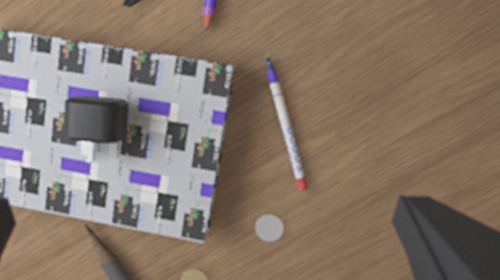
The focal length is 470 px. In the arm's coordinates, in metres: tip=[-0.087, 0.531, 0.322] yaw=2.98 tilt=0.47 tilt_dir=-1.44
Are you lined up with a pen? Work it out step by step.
Pen: at (286, 125)
Going straight down, the gripper lands at: (253, 108)
Gap right in the picture ≈ 0.027 m
Gap up in the picture ≈ -0.013 m
Picture right, in the arm's axes = (cos(yaw), sin(yaw)) = (cos(2.98), sin(2.98)) = (-0.987, 0.161)
Picture up, in the arm's axes = (-sin(yaw), cos(yaw)) = (-0.161, -0.987)
Move = gap right × picture right + gap up × picture up = 0.027 × (-0.987, 0.161) + (-0.013) × (-0.161, -0.987) = (-0.025, 0.017) m
Target = tip + move = (-0.087, 0.531) + (-0.025, 0.017) = (-0.112, 0.548) m
Length of the move = √((-0.025)² + 0.017²) = 0.030 m
Lined up (within 0.02 m)? 0.030 ≥ 0.02, so no
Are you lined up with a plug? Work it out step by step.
Plug: at (95, 123)
Going straight down, the gripper lands at: (253, 108)
Gap right in the picture ≈ -0.108 m
Gap up in the picture ≈ -0.005 m
Picture right, in the arm's axes = (cos(yaw), sin(yaw)) = (cos(2.98), sin(2.98)) = (-0.987, 0.161)
Picture up, in the arm's axes = (-sin(yaw), cos(yaw)) = (-0.161, -0.987)
Move = gap right × picture right + gap up × picture up = -0.108 × (-0.987, 0.161) + (-0.005) × (-0.161, -0.987) = (0.107, -0.012) m
Target = tip + move = (-0.087, 0.531) + (0.107, -0.012) = (0.020, 0.519) m
Length of the move = √(0.107² + (-0.012)²) = 0.108 m
Lined up (within 0.02 m)? 0.108 ≥ 0.02, so no
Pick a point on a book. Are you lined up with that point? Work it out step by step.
Book: at (55, 168)
Going straight down, the gripper lands at: (253, 108)
Gap right in the picture ≈ -0.157 m
Gap up in the picture ≈ -0.047 m
Picture right, in the arm's axes = (cos(yaw), sin(yaw)) = (cos(2.98), sin(2.98)) = (-0.987, 0.161)
Picture up, in the arm's axes = (-sin(yaw), cos(yaw)) = (-0.161, -0.987)
Move = gap right × picture right + gap up × picture up = -0.157 × (-0.987, 0.161) + (-0.047) × (-0.161, -0.987) = (0.163, 0.021) m
Target = tip + move = (-0.087, 0.531) + (0.163, 0.021) = (0.076, 0.552) m
Length of the move = √(0.163² + 0.021²) = 0.164 m
Lined up (within 0.02 m)? 0.164 ≥ 0.02, so no
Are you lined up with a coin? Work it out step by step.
Coin: at (269, 228)
Going straight down, the gripper lands at: (253, 108)
Gap right in the picture ≈ 0.015 m
Gap up in the picture ≈ -0.100 m
Picture right, in the arm's axes = (cos(yaw), sin(yaw)) = (cos(2.98), sin(2.98)) = (-0.987, 0.161)
Picture up, in the arm's axes = (-sin(yaw), cos(yaw)) = (-0.161, -0.987)
Move = gap right × picture right + gap up × picture up = 0.015 × (-0.987, 0.161) + (-0.100) × (-0.161, -0.987) = (0.001, 0.101) m
Target = tip + move = (-0.087, 0.531) + (0.001, 0.101) = (-0.086, 0.632) m
Length of the move = √(0.001² + 0.101²) = 0.101 m
Lined up (within 0.02 m)? 0.101 ≥ 0.02, so no
